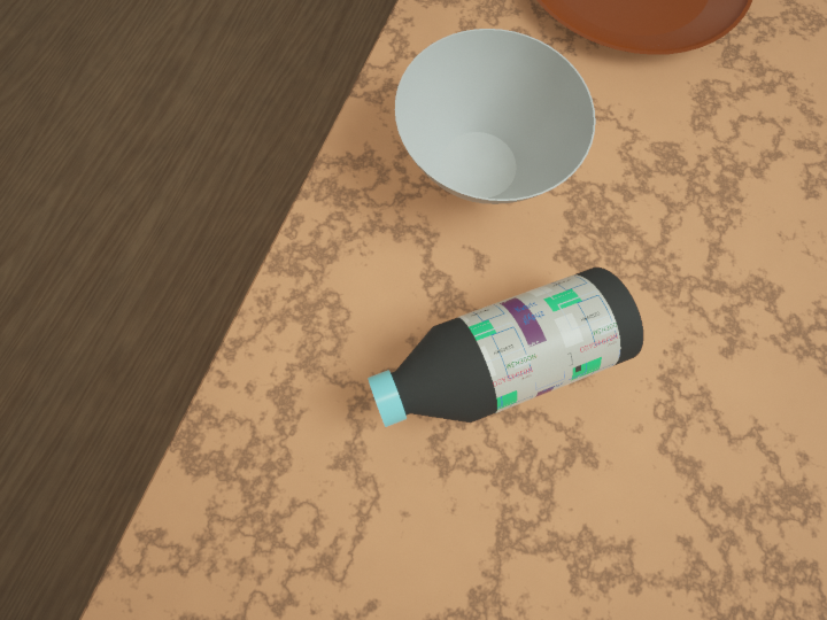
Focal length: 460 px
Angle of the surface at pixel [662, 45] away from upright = 66 deg
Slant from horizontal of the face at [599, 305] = 7 deg
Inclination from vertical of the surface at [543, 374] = 47 deg
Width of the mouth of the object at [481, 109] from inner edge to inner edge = 12.1 cm
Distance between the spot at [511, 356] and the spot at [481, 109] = 19.3 cm
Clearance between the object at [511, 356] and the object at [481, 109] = 5.2 cm
